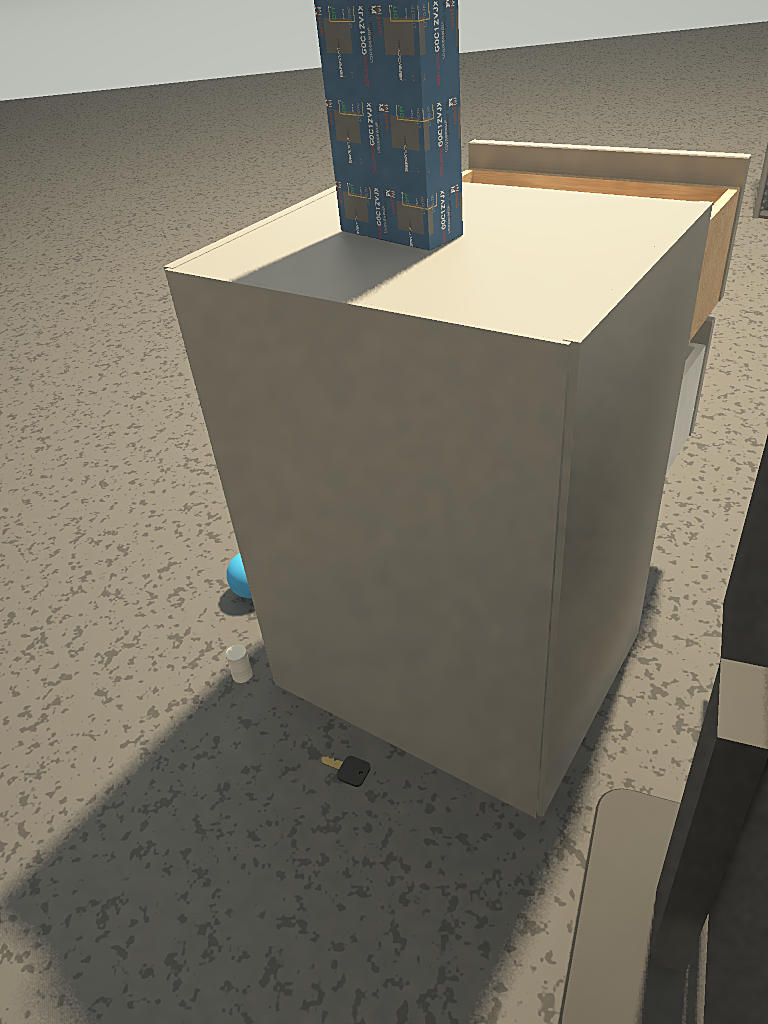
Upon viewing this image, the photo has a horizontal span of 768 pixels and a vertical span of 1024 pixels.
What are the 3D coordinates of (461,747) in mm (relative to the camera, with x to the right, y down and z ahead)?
(68, 206, 661)

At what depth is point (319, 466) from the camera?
55.4 centimetres

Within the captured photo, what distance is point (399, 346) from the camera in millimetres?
448

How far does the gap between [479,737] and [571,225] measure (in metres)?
0.407

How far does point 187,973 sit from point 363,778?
0.207m

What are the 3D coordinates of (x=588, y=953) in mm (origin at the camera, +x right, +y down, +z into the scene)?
(151, 327, 560)

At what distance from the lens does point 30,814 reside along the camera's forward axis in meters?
0.703

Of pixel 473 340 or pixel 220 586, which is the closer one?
pixel 473 340

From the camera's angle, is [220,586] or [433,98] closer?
[433,98]

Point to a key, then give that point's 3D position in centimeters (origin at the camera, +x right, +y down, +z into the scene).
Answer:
(349, 769), at (-3.2, 24.1, 70.8)

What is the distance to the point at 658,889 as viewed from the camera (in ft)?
1.885

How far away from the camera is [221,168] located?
8.671ft

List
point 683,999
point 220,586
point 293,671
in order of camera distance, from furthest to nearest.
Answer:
point 220,586
point 293,671
point 683,999

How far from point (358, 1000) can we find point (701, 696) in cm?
41.9

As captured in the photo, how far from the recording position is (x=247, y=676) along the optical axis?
80.4 centimetres

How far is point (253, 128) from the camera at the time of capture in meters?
3.151

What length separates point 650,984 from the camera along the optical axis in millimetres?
541

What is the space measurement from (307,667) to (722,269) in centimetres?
55.1
